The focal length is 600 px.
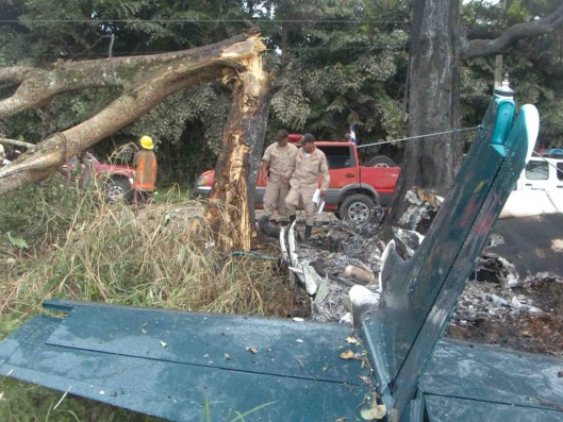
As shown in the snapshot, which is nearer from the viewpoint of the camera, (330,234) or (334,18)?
(330,234)

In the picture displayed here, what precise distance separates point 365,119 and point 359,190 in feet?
17.7

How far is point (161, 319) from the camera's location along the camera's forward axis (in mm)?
2629

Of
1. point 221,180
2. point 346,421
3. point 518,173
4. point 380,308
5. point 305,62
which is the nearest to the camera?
point 518,173

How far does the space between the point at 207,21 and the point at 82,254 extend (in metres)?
13.9

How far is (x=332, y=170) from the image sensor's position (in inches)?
512

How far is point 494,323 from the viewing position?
4823mm

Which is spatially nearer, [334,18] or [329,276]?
[329,276]

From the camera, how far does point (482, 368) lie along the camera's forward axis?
89.4 inches

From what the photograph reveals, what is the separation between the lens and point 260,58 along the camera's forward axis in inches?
243

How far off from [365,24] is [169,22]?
5868mm

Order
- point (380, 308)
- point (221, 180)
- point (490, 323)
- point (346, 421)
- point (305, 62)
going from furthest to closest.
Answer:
point (305, 62) > point (221, 180) > point (490, 323) > point (380, 308) > point (346, 421)

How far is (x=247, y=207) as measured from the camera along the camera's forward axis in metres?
6.28

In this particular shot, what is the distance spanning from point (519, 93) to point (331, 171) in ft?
26.1

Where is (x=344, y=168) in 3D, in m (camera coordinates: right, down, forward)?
(1.37, -0.93, 13.03)

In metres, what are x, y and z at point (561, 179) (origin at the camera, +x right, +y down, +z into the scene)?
(6.48, -0.74, 13.76)

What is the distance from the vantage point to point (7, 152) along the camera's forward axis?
10886 millimetres

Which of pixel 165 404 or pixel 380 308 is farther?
pixel 380 308

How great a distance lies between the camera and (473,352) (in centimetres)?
246

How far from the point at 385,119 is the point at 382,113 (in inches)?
10.6

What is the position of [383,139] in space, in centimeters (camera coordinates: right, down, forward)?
(305, -213, 1784)

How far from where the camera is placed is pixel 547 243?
579 centimetres

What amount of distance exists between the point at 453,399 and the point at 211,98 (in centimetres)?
1571
